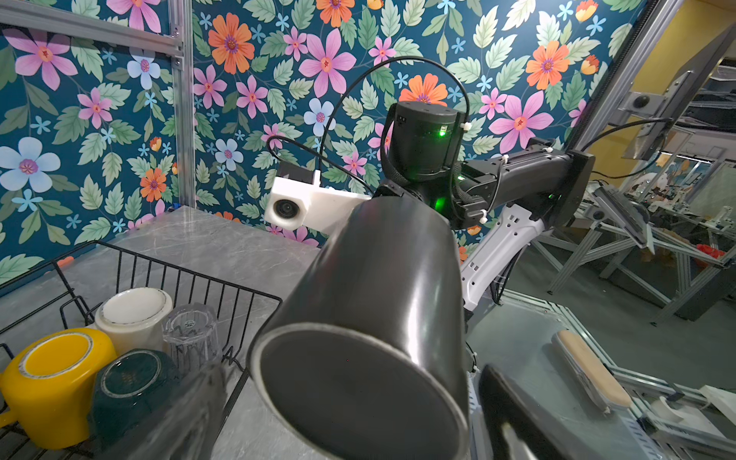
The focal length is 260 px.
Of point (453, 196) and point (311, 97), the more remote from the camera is point (311, 97).
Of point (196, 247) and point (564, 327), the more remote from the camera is point (564, 327).
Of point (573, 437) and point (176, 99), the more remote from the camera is point (176, 99).
